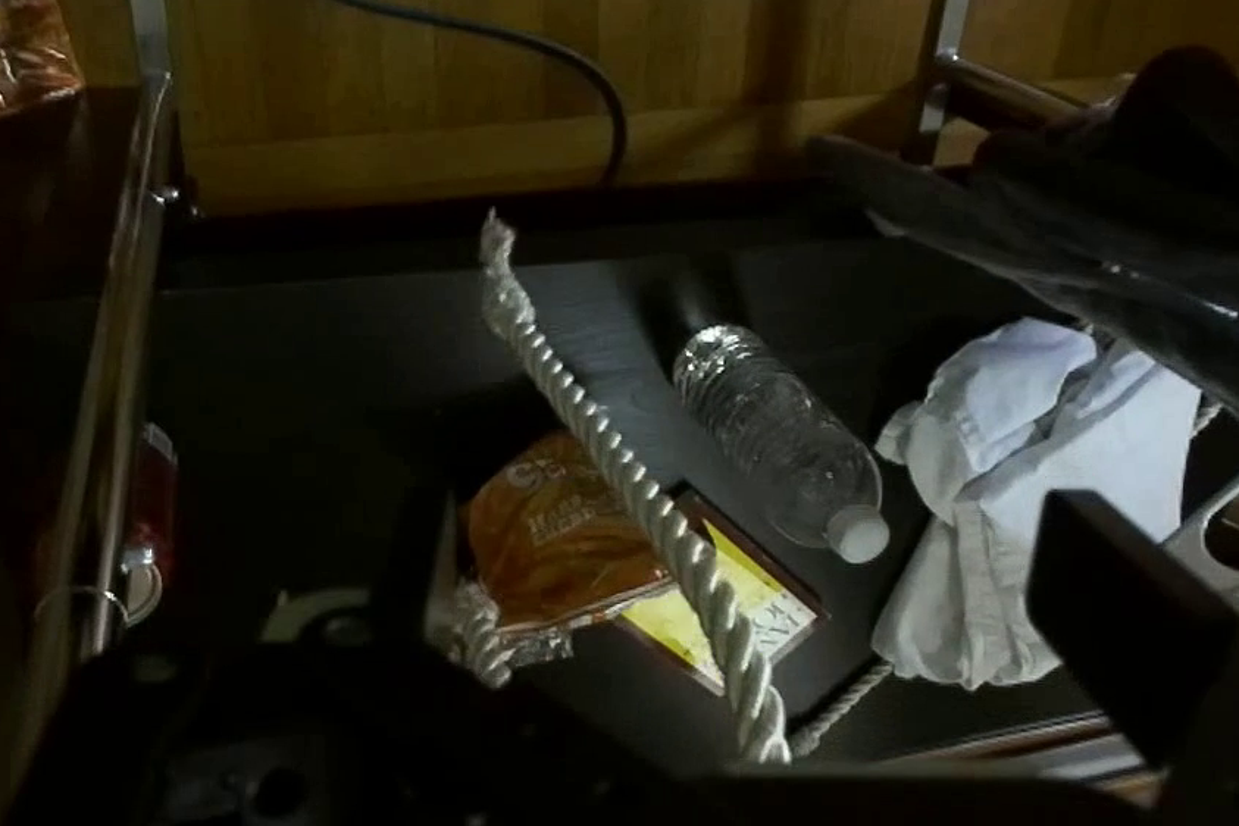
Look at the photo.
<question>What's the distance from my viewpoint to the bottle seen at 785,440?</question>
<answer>57.3 centimeters, roughly.</answer>
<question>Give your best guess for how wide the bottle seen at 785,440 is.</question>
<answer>Maybe 5.5 centimeters.</answer>
